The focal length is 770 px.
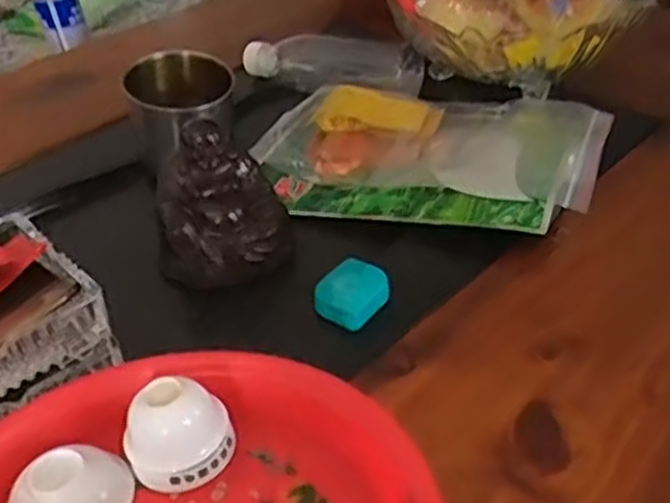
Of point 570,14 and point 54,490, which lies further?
point 570,14

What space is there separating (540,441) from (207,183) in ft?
0.942

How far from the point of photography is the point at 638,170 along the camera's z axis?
902mm

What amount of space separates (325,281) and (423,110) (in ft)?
0.728

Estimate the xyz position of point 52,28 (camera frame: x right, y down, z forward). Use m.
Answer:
(-0.425, -0.336, 1.204)

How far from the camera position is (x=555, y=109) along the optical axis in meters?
0.656

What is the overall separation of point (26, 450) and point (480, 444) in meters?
0.236

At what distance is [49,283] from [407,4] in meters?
0.376

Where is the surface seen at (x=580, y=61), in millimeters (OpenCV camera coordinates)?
(212, -164, 656)

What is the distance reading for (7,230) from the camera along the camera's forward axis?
0.505 metres

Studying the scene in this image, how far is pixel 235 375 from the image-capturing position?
1.419ft

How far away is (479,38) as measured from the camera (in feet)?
1.974

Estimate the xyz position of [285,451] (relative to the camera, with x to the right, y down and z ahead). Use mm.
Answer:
(-26, 105, 409)

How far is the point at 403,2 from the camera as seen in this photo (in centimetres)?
66.3

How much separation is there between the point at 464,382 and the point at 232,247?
197 mm

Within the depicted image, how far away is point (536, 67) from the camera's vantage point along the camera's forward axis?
629mm

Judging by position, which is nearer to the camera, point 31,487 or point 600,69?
point 31,487

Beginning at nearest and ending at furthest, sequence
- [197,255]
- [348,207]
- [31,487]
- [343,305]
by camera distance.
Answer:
1. [31,487]
2. [343,305]
3. [197,255]
4. [348,207]

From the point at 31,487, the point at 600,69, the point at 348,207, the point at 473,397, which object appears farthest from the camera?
the point at 600,69

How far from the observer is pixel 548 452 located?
0.397m

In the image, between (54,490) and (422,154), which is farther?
(422,154)

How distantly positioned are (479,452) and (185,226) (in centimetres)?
25.3

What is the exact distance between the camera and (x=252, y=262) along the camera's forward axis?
1.781 feet
